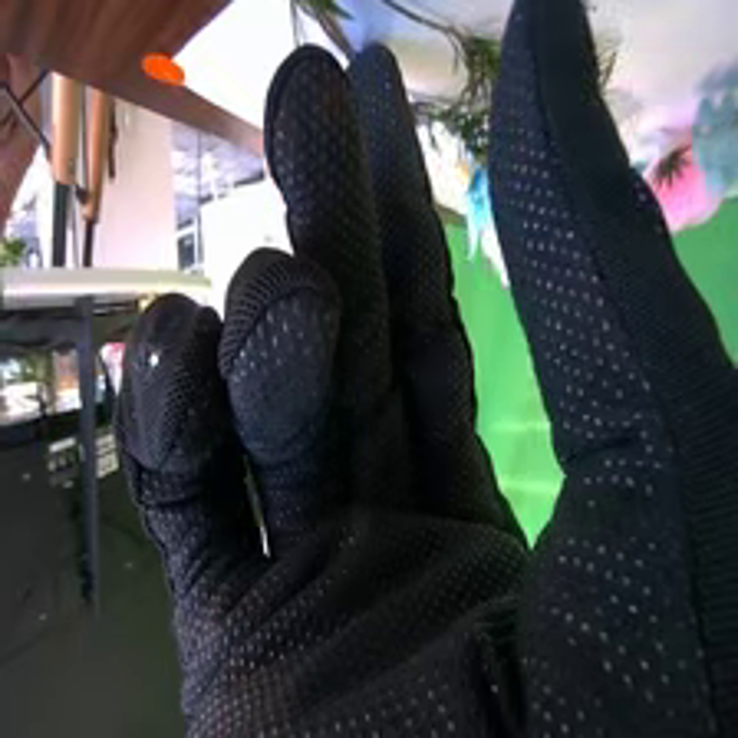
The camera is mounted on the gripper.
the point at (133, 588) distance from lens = 0.535 metres
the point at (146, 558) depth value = 0.549 metres
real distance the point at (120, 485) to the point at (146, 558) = 0.071 metres
